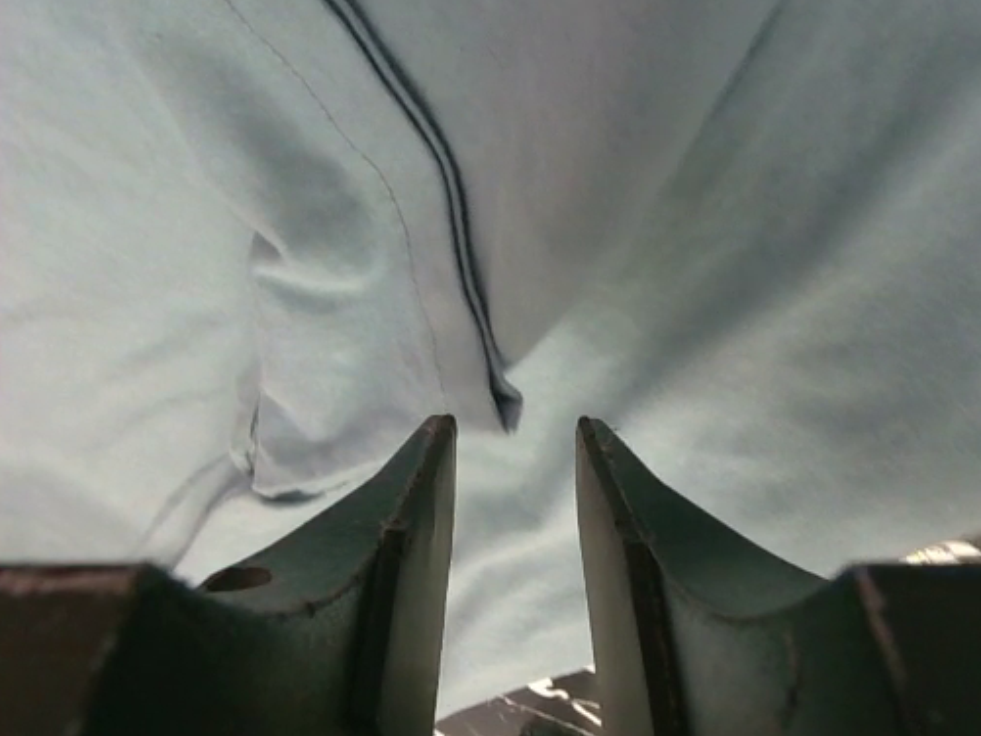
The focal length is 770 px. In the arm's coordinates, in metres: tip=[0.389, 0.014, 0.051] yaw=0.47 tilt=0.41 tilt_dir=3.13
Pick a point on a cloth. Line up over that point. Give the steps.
Cloth: pixel (739, 161)
Where the gripper would land: (567, 335)
Error right in the picture ≈ 0.031 m
Error up in the picture ≈ 0.047 m
Picture right, in the arm's axes = (cos(yaw), sin(yaw)) = (cos(0.47), sin(0.47)) = (0.892, 0.453)
Picture up, in the arm's axes = (-sin(yaw), cos(yaw)) = (-0.453, 0.892)
Move = error right × picture right + error up × picture up = 0.031 × (0.892, 0.453) + 0.047 × (-0.453, 0.892) = (0.006, 0.056) m
Goal = tip + move = (0.389, 0.014) + (0.006, 0.056) = (0.395, 0.070) m
Distance to move = √(0.006² + 0.056²) = 0.056 m
Lined up already (within 0.02 m)? 0.056 ≥ 0.02, so no
